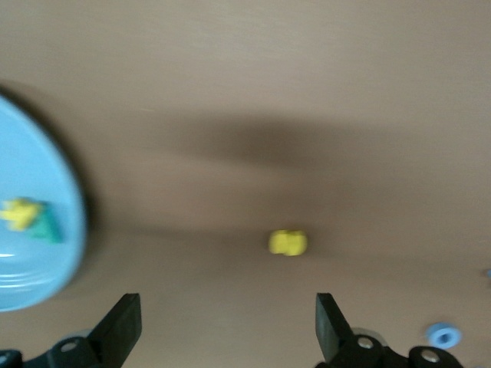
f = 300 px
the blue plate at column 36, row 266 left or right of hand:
left
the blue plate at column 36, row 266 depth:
25.1 centimeters
